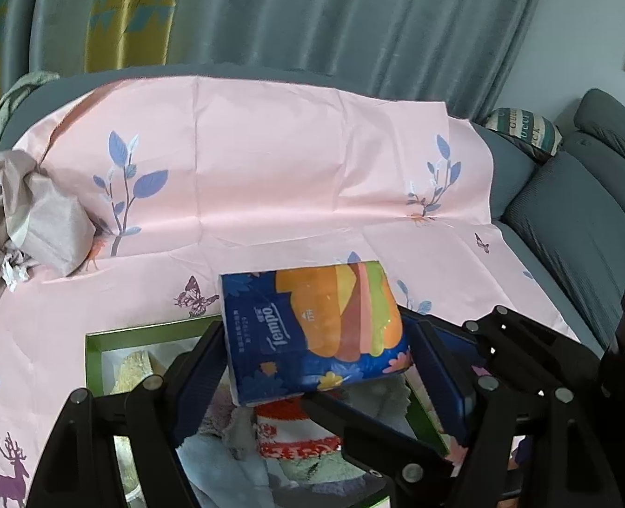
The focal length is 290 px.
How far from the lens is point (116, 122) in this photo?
293mm

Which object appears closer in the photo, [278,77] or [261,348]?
[261,348]

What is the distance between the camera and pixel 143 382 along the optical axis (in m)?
0.069

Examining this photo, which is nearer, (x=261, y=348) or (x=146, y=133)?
(x=261, y=348)

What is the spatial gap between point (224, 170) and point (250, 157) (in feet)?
0.140

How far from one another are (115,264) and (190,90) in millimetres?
260

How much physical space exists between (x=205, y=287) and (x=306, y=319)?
257mm

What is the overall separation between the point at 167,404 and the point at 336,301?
2.78 inches

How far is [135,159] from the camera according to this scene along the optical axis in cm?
32.2

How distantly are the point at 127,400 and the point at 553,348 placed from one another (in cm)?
17.8

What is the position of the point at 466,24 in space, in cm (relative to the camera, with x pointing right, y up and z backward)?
(61.1, 93.3, -74.3)

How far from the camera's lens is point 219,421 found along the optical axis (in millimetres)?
161

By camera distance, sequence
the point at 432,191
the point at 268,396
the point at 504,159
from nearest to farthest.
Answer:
the point at 268,396 → the point at 432,191 → the point at 504,159

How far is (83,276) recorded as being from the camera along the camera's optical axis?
0.274 metres

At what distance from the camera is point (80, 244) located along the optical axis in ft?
0.895

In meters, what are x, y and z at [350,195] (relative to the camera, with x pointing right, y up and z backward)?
(0.070, 0.107, -0.511)

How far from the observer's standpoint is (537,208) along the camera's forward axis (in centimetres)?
67.1

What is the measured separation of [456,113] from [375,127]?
924mm

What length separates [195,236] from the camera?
1.281 ft

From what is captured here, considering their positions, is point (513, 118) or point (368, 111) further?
point (513, 118)

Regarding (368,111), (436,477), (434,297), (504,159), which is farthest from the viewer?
(504,159)

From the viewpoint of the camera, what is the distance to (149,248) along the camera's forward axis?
1.128 ft

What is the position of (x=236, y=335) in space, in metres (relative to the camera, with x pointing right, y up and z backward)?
(-0.026, -0.028, -0.094)
